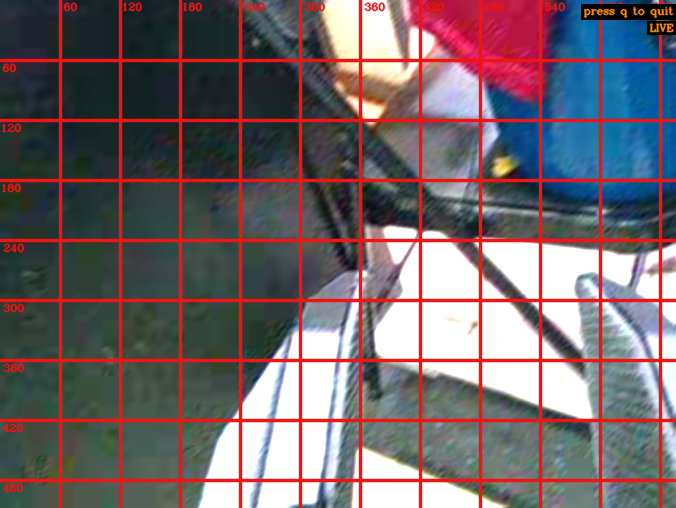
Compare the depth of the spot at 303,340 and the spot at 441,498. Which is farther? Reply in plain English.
The spot at 441,498 is further away.
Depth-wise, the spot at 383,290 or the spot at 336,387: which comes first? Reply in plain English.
I'd say the spot at 336,387.
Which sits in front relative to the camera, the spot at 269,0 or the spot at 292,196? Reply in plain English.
The spot at 269,0, it seems.
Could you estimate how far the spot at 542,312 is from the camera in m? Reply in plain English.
The spot at 542,312 sits about 0.736 metres away.
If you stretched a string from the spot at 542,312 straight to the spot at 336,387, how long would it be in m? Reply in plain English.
About 0.692 metres apart.
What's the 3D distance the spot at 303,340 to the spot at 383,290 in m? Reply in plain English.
About 1.090 metres, straight-line.
